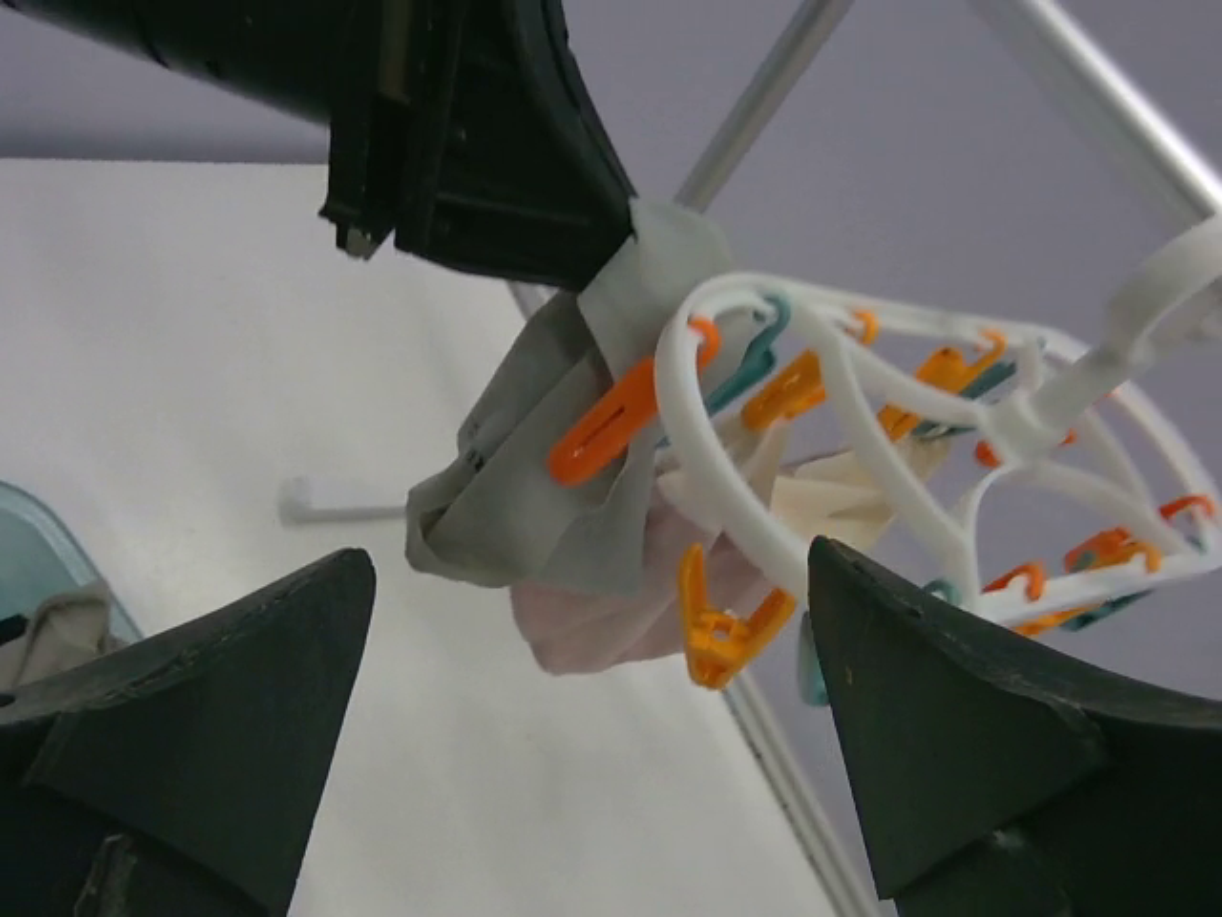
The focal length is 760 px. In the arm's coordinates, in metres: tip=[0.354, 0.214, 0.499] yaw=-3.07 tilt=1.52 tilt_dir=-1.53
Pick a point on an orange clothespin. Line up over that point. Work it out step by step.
Orange clothespin: at (722, 640)
Where the gripper would land: (267, 881)
Error right in the picture ≈ 0.070 m
Error up in the picture ≈ 0.017 m
Picture right, in the arm's axes = (cos(yaw), sin(yaw)) = (cos(-3.07), sin(-3.07)) = (-0.997, -0.072)
Picture up, in the arm's axes = (-sin(yaw), cos(yaw)) = (0.072, -0.997)
Move = error right · picture right + error up · picture up = 0.070 · (-0.997, -0.072) + 0.017 · (0.072, -0.997) = (-0.069, -0.022) m
New position = tip + move = (0.354, 0.214) + (-0.069, -0.022) = (0.285, 0.192) m
Length of the move = √((-0.069)² + (-0.022)²) = 0.072 m
Already lined up (within 0.02 m)? 0.072 ≥ 0.02, so no
